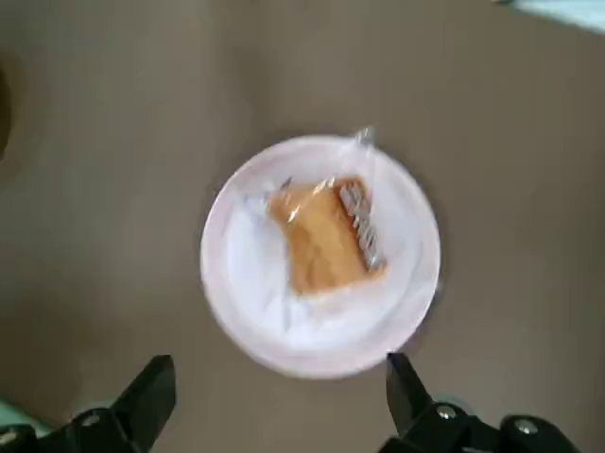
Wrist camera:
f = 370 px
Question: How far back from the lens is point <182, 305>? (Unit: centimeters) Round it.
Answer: I'd say 31 centimeters.

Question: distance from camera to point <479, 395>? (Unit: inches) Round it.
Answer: About 11 inches from the camera.

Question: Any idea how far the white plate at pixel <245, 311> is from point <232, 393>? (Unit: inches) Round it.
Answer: Roughly 3 inches in a straight line.

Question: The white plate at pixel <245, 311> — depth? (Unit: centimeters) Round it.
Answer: Depth: 30 centimeters.

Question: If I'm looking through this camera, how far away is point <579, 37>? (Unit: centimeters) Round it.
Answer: It's roughly 29 centimeters from the lens.

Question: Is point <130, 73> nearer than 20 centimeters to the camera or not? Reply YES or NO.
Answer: NO

